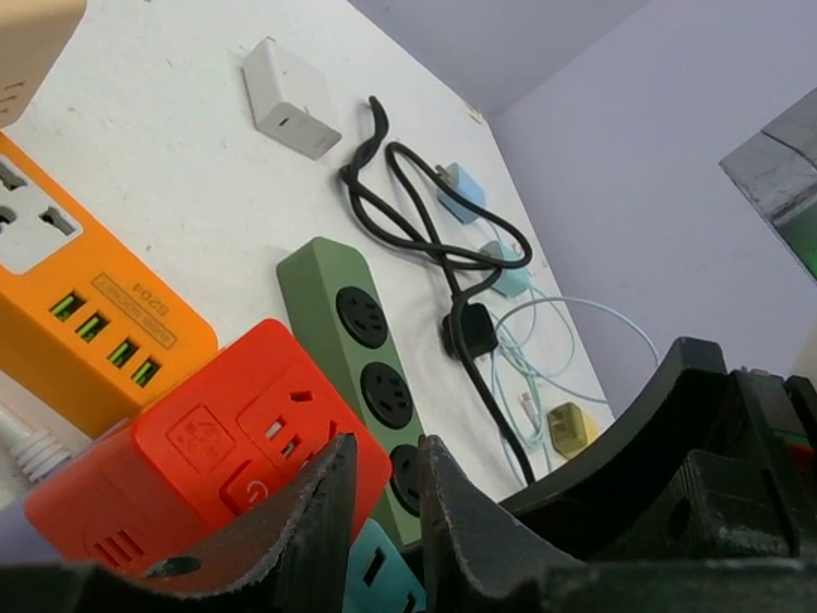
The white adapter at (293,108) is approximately 7.4 cm in width.
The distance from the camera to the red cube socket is 13.9 cm.
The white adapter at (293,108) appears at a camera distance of 35.9 cm.
